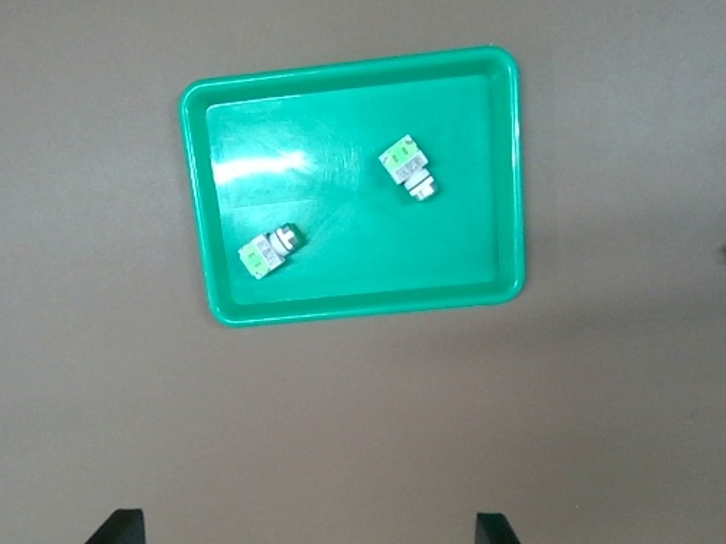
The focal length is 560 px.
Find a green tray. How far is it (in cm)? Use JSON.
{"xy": [285, 143], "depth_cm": 58.6}
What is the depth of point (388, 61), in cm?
54.7
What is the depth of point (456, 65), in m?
0.551
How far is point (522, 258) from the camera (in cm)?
58.4
